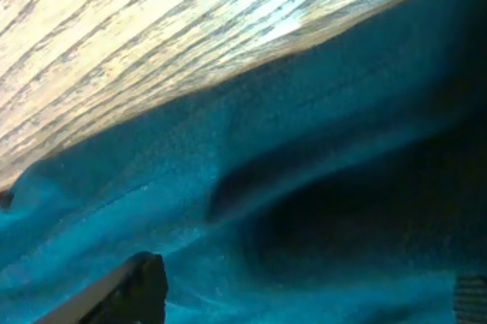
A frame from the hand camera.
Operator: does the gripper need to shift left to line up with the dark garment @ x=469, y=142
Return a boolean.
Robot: False
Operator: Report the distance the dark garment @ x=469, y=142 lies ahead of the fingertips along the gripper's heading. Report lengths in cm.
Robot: 2.7
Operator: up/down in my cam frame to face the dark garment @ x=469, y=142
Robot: up
